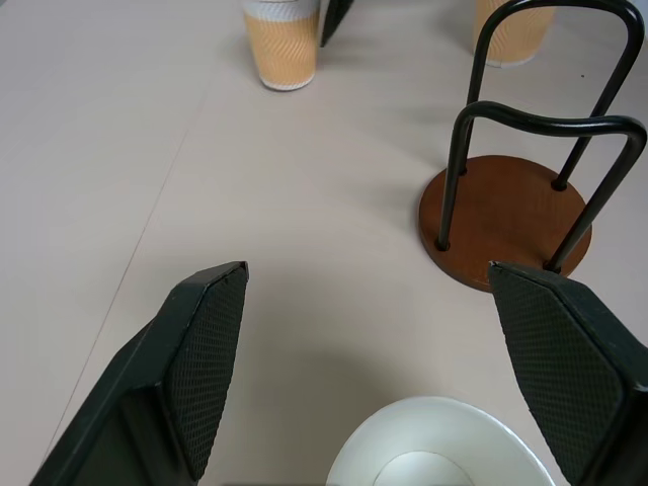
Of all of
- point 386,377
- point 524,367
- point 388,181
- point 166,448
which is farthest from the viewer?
point 388,181

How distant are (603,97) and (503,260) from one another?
97 mm

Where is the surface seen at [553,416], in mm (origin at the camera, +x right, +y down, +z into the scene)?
(43, 33, 75)

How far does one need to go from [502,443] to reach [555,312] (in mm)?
86

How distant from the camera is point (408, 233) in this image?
0.26 meters

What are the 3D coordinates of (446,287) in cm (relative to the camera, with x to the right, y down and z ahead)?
(7.4, 2.6, 24.2)

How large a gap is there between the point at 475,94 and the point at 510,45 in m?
0.14

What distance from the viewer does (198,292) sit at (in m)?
0.08

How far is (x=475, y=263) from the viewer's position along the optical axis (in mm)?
237

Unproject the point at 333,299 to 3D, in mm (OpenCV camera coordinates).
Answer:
(6, 34, 247)

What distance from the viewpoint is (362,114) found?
327 mm

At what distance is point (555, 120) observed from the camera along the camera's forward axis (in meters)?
0.14

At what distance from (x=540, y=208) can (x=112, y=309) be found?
0.950 ft

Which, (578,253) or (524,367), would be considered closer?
(524,367)

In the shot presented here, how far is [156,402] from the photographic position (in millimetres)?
58

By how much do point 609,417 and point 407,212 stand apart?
21.7cm

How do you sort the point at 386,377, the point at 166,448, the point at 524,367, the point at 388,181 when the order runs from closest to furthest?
1. the point at 166,448
2. the point at 524,367
3. the point at 386,377
4. the point at 388,181

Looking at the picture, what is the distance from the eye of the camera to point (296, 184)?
300 mm

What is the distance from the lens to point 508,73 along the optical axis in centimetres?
32.8

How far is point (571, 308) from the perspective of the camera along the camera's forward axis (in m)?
0.07

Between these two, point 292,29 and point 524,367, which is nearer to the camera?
point 524,367

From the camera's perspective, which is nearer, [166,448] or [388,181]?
[166,448]

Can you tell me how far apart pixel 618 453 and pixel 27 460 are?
290mm
